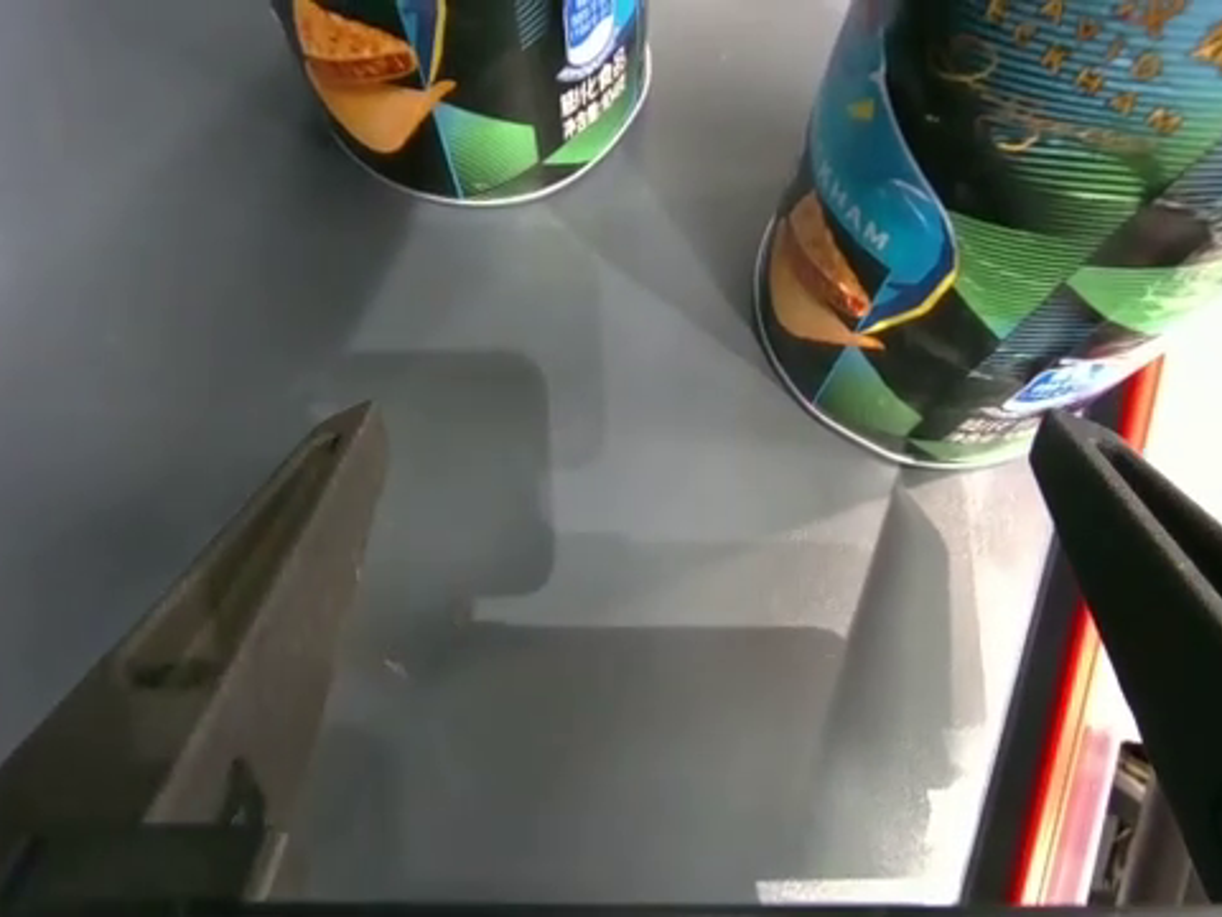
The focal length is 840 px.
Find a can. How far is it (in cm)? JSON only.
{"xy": [482, 92], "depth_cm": 13.2}
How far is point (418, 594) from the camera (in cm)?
13.2
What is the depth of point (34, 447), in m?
0.139
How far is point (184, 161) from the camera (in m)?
0.155
